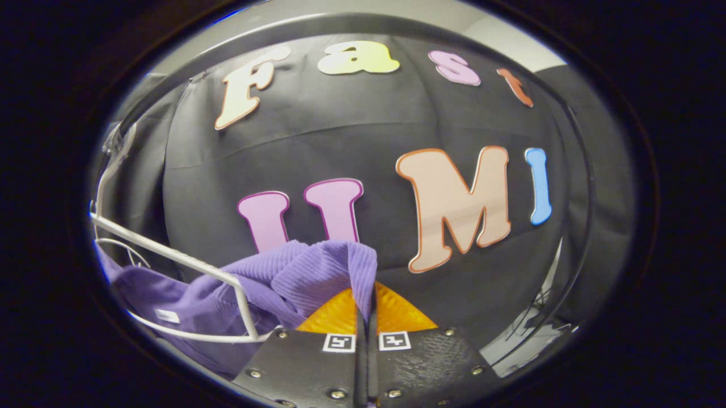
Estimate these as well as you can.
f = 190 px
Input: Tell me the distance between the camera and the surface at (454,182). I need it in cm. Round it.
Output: 36 cm, roughly.
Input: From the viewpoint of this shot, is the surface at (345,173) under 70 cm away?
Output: Yep.
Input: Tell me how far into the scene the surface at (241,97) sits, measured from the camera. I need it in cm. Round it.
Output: The camera is 33 cm from the surface at (241,97).
